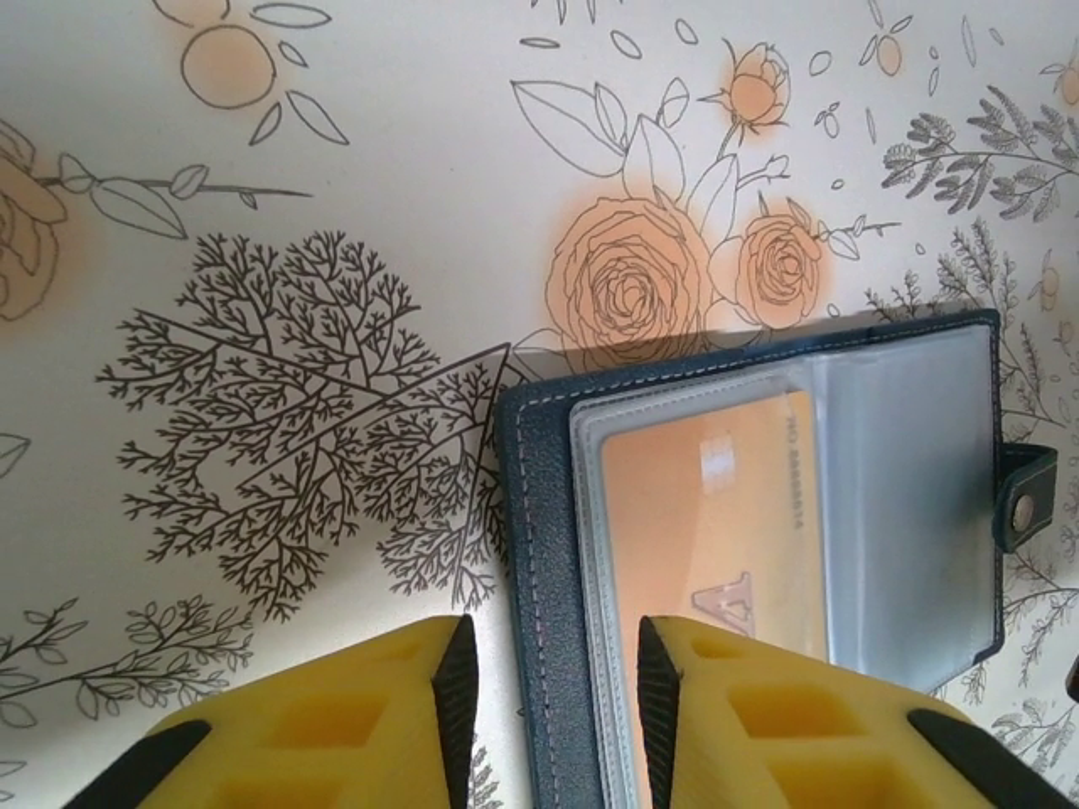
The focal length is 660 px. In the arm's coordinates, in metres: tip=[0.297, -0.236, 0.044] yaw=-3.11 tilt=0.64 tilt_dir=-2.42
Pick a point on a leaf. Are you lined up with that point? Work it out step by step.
Leaf: at (128, 203)
Spot straight below the gripper: (476, 587)
Error right in the picture ≈ -0.051 m
Error up in the picture ≈ 0.064 m
Picture right, in the arm's axes = (cos(yaw), sin(yaw)) = (cos(-3.11), sin(-3.11)) = (-1.000, -0.032)
Picture up, in the arm's axes = (-sin(yaw), cos(yaw)) = (0.032, -1.000)
Move = error right · picture right + error up · picture up = -0.051 · (-1.000, -0.032) + 0.064 · (0.032, -1.000) = (0.053, -0.062) m
Goal = tip + move = (0.297, -0.236) + (0.053, -0.062) = (0.350, -0.298) m
Length of the move = √(0.053² + (-0.062)²) = 0.082 m
Lined up (within 0.02 m)? 0.082 ≥ 0.02, so no
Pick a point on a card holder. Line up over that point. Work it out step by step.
Card holder: at (919, 487)
Spot straight below the gripper: (476, 587)
Error right in the picture ≈ 0.117 m
Error up in the picture ≈ 0.007 m
Picture right, in the arm's axes = (cos(yaw), sin(yaw)) = (cos(-3.11), sin(-3.11)) = (-1.000, -0.032)
Picture up, in the arm's axes = (-sin(yaw), cos(yaw)) = (0.032, -1.000)
Move = error right · picture right + error up · picture up = 0.117 · (-1.000, -0.032) + 0.007 · (0.032, -1.000) = (-0.117, -0.011) m
Goal = tip + move = (0.297, -0.236) + (-0.117, -0.011) = (0.180, -0.247) m
Length of the move = √((-0.117)² + (-0.011)²) = 0.118 m
Lined up before the move (within 0.02 m)? 0.118 ≥ 0.02, so no
